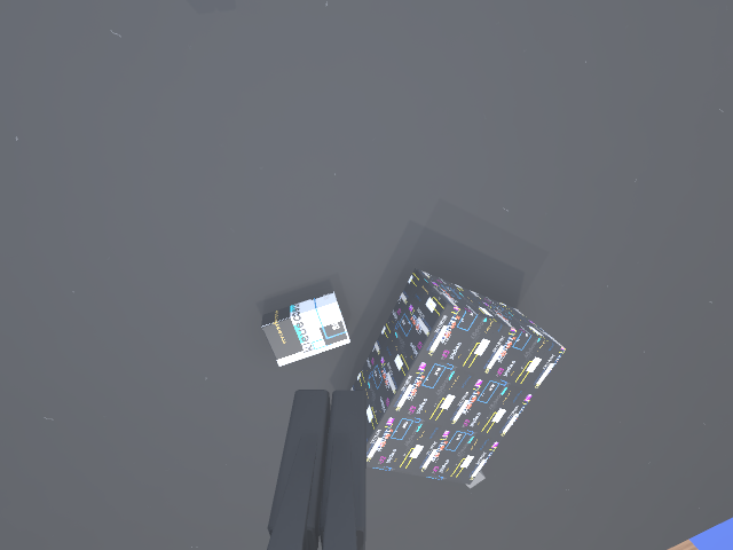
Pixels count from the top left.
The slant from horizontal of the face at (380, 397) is 90 deg.
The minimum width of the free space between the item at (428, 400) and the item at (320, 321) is 3.2 cm.
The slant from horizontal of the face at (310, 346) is 0 deg.
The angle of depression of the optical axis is 65 deg.
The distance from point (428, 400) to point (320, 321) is 10.8 cm.
